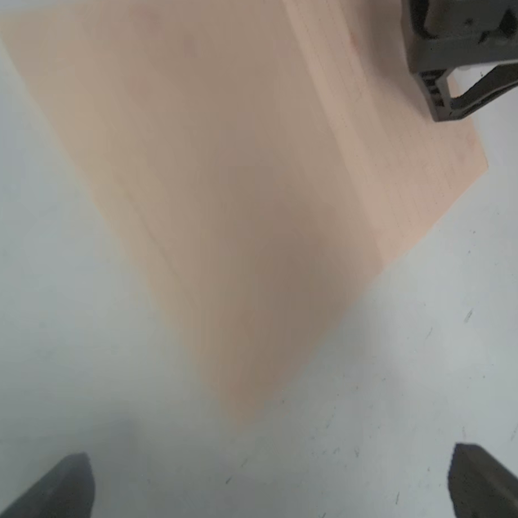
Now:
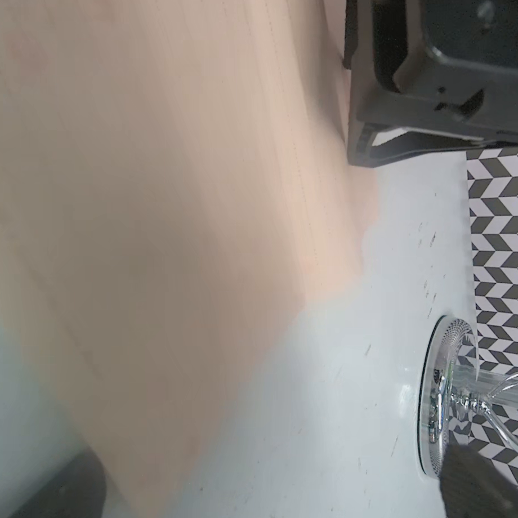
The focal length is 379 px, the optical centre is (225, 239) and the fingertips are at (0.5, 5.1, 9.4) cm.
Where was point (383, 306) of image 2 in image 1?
[483, 272]
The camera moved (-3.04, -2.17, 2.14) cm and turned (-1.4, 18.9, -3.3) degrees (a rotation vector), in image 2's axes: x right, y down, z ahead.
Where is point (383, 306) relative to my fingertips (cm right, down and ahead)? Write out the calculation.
Match in image 1: (483, 272)
Lens distortion: small
With the camera's turn undone = (483, 272) rotated by (1.4, -18.9, 3.3) degrees = (327, 268)
Parallax in x = 327 - 383 = -56 px
Pixels from centre = 327 - 225 = 102 px
Depth = (focal length * move right - pixels from centre * move ahead) / parallax = (379 * (-3.04) - 102 * 2.14) / (-56) = (-1152.16 - 218.28) / (-56) = -1370.44 / (-56) = 24.5 cm
Right of the camera ~ 10.2 cm
Down from the camera ~ 4.0 cm
From the fingertips = (right, down, depth) - fingertips = (10.2, 4.0, 24.5) - (0.5, 5.1, 9.4) = (9.7, -1.1, 15.1) cm
If I closed now, would that point be between the fingertips? no
